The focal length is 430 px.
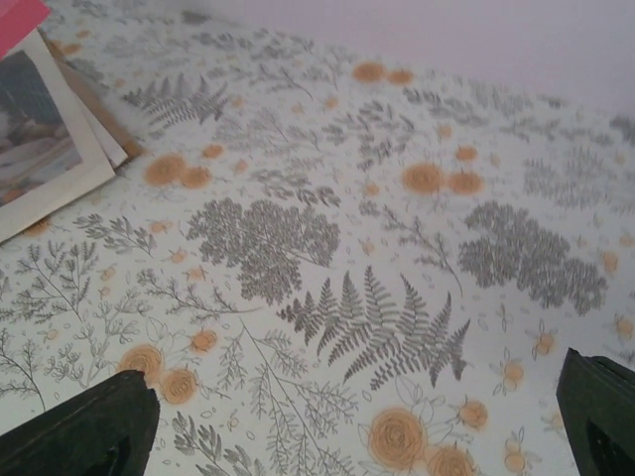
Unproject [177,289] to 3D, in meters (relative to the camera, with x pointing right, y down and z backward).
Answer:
(-0.126, 0.046, -0.394)

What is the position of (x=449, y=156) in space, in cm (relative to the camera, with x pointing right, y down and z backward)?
(13.5, -8.3, -42.6)

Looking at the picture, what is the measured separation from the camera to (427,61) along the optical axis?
50.0 centimetres

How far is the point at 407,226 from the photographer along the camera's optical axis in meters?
0.388

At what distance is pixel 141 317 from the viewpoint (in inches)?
15.14

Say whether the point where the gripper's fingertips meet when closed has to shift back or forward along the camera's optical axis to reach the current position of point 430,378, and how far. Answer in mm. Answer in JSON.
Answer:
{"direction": "forward", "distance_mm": 218}

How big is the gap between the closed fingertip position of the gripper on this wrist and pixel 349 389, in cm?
23.8

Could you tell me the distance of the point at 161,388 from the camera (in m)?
0.346

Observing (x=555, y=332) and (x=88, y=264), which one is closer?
(x=555, y=332)

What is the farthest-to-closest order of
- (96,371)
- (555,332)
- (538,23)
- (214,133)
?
(214,133) > (538,23) > (96,371) > (555,332)

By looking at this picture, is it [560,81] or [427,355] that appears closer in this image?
[427,355]

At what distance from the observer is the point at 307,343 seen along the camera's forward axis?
1.132ft

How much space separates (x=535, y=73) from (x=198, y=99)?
0.392 m

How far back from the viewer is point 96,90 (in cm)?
58.7

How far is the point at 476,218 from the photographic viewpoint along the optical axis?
38.1cm

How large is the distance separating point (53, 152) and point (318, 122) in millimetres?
315

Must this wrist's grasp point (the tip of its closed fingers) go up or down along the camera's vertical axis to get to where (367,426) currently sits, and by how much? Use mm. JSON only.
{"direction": "down", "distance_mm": 101}

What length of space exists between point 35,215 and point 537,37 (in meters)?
0.547

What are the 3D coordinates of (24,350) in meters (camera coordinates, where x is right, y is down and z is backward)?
(-0.255, 0.098, -0.387)

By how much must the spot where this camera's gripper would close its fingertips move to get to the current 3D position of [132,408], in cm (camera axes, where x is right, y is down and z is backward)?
(-4.7, 0.0, 0.5)

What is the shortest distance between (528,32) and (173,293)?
424mm

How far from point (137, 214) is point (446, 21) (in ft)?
1.261

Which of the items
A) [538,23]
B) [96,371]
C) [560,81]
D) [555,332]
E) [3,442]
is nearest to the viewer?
[3,442]

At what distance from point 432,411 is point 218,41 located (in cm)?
55.0

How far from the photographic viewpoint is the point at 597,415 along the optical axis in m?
0.082

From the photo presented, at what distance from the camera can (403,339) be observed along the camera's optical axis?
332 millimetres

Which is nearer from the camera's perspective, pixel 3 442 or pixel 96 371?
pixel 3 442
